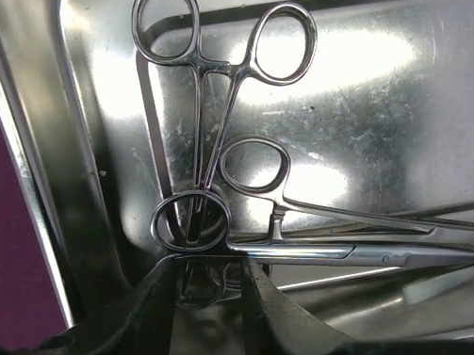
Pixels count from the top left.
Measured at the fingertips, my distance to the scissors at pixel x=203, y=66 is 7 cm.
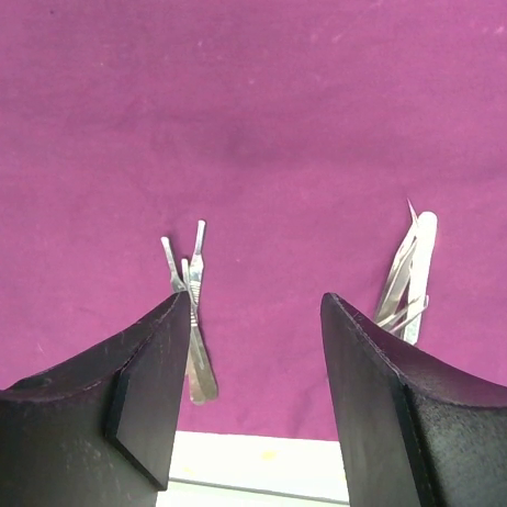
Measured at the fingertips, my distance to the cloth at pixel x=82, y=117 is 15 cm.
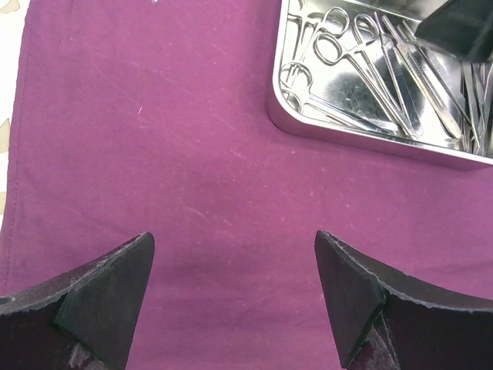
Measured at the fingertips, my distance to the cloth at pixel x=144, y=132 is 12 cm.
